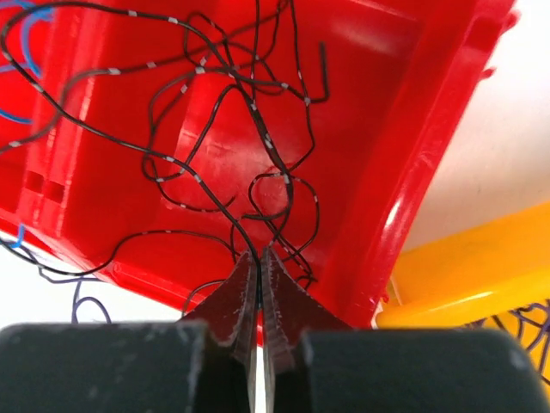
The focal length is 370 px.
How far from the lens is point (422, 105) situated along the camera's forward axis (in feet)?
0.40

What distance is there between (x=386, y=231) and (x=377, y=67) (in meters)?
0.09

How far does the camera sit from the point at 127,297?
22.4 cm

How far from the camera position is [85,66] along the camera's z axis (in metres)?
0.12

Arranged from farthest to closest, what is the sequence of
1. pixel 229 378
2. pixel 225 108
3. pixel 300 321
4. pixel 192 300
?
pixel 225 108
pixel 192 300
pixel 300 321
pixel 229 378

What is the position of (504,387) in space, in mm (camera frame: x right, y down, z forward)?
(18, 15, 30)

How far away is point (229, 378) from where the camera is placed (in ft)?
0.15

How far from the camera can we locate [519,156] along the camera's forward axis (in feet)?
0.58

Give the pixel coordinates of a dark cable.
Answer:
(219, 204)

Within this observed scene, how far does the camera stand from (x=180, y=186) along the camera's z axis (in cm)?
19.6

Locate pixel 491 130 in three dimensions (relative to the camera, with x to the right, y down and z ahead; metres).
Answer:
(0.101, -0.036, 0.177)

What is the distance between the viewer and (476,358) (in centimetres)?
3.2

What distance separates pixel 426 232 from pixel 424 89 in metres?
0.08

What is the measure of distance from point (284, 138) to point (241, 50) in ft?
0.15

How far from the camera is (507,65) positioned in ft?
0.56

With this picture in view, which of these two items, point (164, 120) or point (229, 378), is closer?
point (229, 378)

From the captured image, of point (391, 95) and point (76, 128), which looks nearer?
point (76, 128)

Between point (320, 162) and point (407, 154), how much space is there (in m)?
0.07
